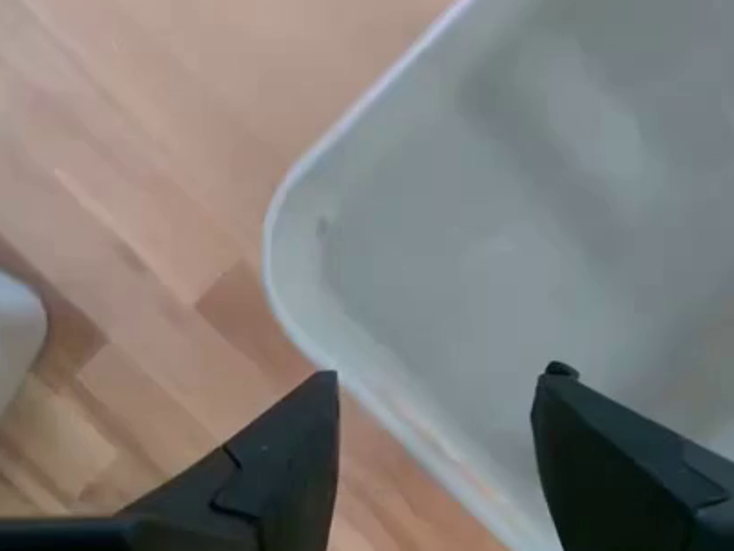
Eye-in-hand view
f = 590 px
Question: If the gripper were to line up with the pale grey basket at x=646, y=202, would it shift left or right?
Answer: right

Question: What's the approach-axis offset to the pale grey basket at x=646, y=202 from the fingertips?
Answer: 0.248 m

